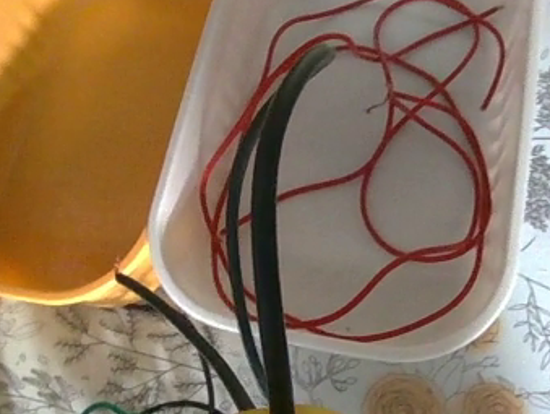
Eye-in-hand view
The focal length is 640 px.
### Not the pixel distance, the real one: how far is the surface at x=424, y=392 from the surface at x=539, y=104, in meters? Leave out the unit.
0.168

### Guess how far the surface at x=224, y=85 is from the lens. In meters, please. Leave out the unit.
0.343

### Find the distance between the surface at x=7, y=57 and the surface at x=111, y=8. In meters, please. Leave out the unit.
0.078

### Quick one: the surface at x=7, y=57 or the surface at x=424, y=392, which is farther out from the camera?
surface at x=7, y=57

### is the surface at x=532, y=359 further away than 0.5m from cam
no

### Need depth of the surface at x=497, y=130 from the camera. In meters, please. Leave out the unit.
0.332

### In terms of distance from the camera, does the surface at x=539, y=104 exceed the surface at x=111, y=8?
no

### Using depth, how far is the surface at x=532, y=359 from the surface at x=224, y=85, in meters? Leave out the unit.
0.209

